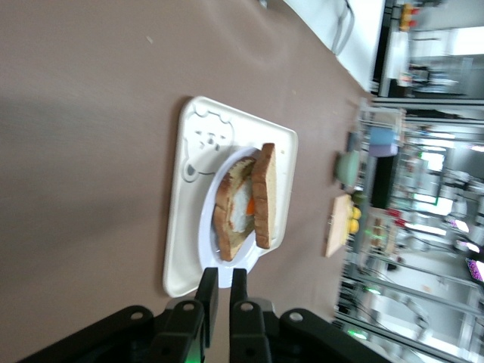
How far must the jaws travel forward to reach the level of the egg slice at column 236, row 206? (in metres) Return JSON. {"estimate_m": 0.245}
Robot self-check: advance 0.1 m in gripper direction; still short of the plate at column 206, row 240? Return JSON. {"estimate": true}
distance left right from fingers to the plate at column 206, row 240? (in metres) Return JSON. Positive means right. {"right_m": -0.041}
